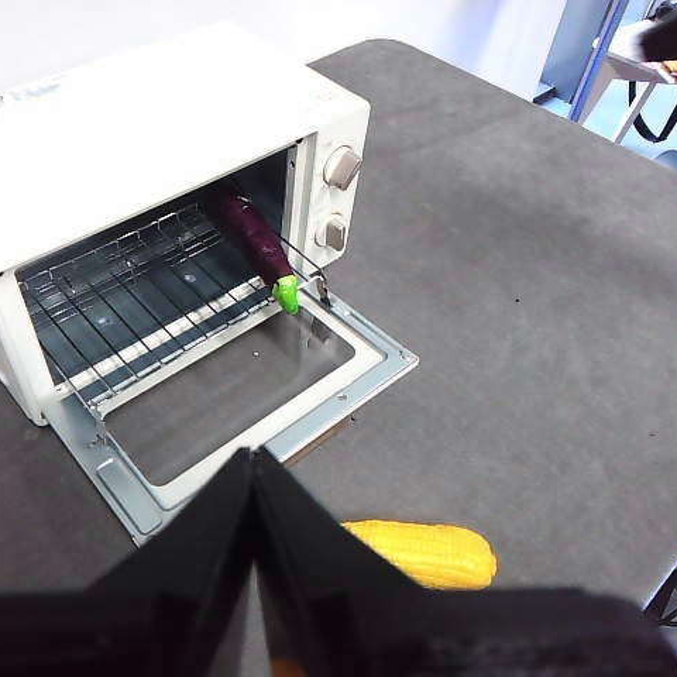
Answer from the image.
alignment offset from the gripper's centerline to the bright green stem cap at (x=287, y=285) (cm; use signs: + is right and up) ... (2.9, -7.8)
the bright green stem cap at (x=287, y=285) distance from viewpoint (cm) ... 55.1
